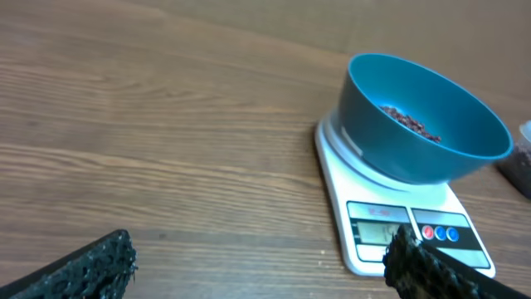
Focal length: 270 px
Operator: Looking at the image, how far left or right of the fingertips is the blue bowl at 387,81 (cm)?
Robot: Right 15.1 centimeters
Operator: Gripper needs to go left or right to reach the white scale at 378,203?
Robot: Right
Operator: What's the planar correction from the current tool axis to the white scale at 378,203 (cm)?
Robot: Right 11.0 centimeters / down 8.9 centimeters
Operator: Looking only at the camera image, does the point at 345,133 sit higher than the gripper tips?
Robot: Yes
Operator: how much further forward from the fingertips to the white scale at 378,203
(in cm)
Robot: 14.2 centimeters
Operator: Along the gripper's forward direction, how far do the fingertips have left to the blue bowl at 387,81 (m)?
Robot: 0.267 meters
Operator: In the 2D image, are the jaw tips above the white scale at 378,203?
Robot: No
